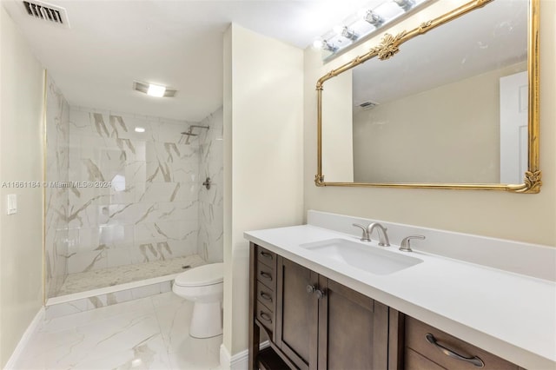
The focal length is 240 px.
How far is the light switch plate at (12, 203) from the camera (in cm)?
154.4
